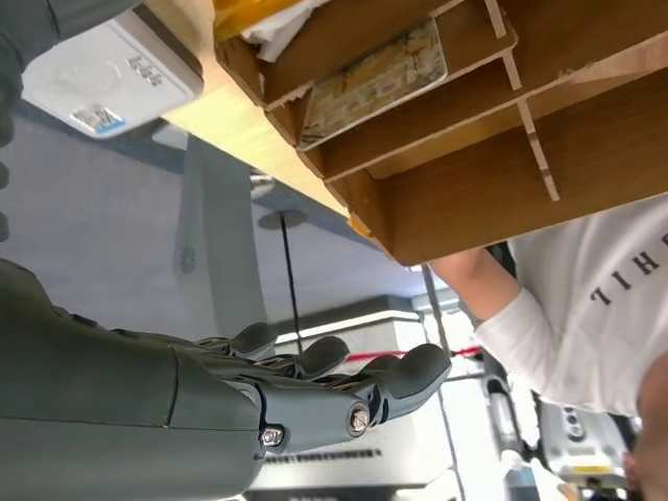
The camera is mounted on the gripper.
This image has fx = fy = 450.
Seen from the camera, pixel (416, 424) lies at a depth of 530 cm.
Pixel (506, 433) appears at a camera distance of 187 cm.
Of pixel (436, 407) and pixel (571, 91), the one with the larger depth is pixel (436, 407).
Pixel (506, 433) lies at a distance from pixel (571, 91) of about 193 cm.
